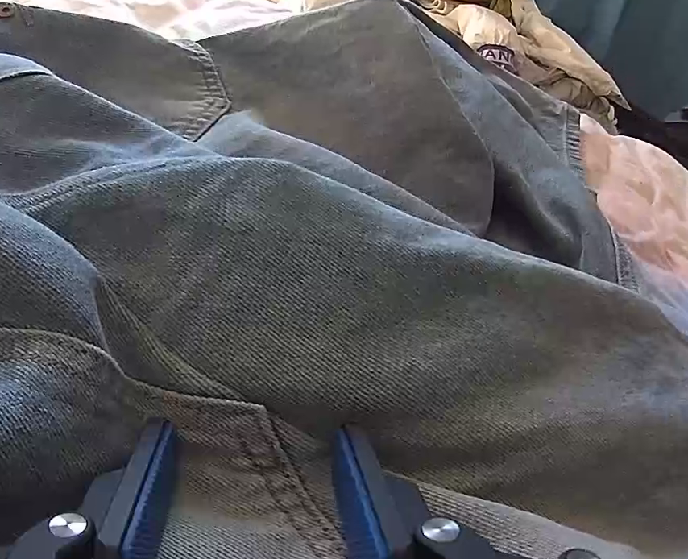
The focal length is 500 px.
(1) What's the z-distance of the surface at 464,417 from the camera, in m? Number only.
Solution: 0.132
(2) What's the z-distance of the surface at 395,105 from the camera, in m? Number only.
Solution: 0.238
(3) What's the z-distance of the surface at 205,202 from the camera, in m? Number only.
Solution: 0.142
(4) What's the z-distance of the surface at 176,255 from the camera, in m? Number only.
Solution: 0.135
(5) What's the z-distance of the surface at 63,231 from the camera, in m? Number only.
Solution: 0.127
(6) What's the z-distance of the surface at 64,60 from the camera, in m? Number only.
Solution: 0.207
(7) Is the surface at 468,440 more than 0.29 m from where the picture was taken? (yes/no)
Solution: no
